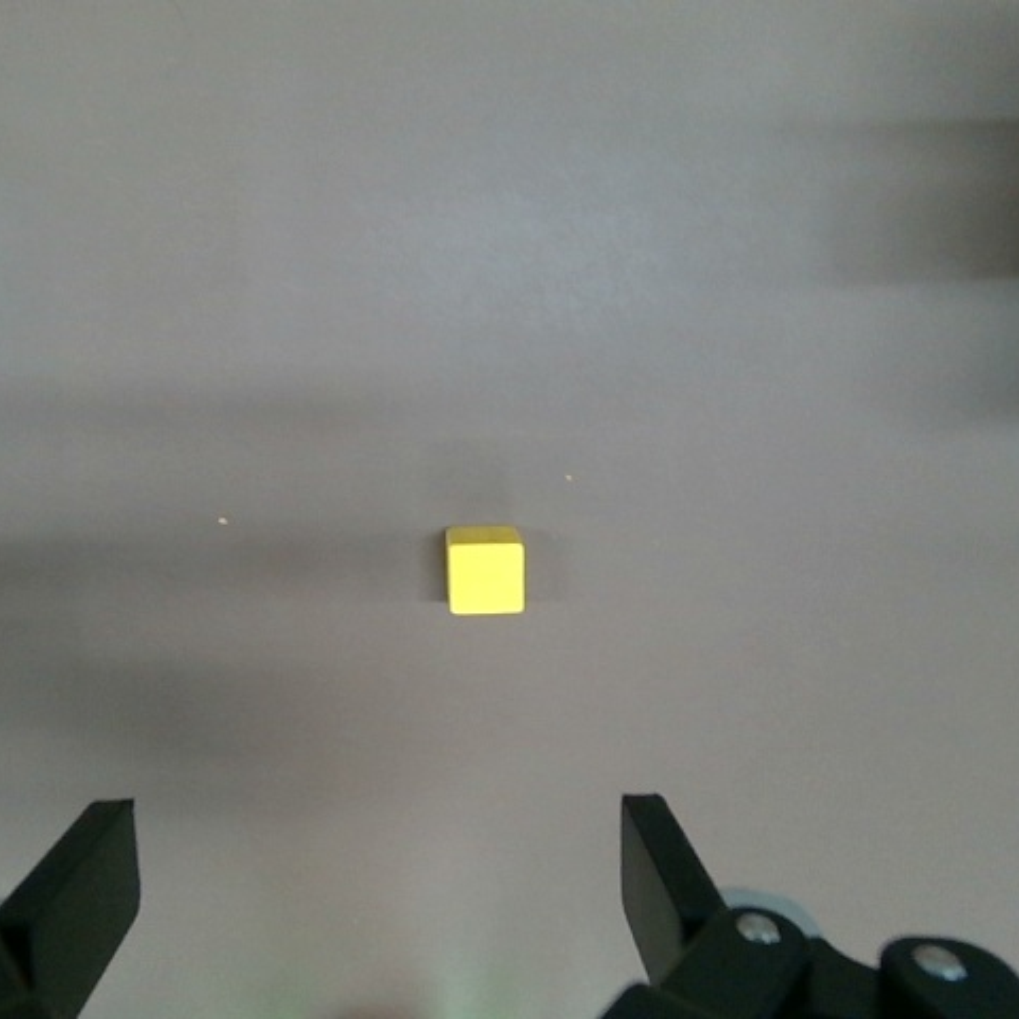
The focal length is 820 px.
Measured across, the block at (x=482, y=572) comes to 5 centimeters.
